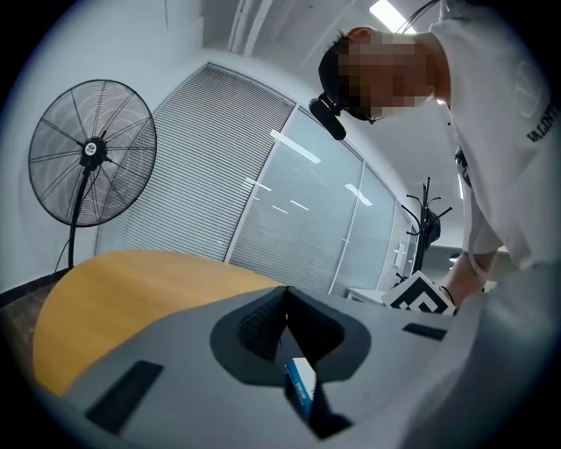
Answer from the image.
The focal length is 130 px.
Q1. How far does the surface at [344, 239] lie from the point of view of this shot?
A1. 138.1cm

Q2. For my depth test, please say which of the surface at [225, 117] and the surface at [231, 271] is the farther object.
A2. The surface at [225, 117]

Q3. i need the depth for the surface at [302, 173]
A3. 116.2cm

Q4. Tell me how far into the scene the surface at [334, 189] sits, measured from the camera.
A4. 131.3cm

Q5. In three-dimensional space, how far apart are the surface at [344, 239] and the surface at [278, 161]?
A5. 105.7cm

